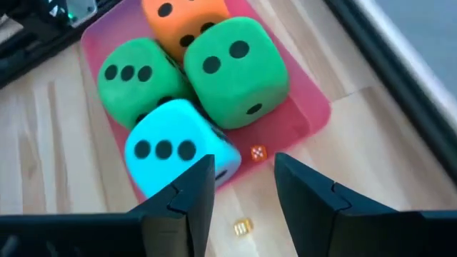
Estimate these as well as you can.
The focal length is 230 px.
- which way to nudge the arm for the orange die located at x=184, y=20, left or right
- left
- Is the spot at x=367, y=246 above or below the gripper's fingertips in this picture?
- below
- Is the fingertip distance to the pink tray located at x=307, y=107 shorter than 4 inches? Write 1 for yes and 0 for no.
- 0
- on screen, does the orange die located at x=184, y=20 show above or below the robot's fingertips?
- above
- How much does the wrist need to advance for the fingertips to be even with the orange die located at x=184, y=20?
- around 151 millimeters
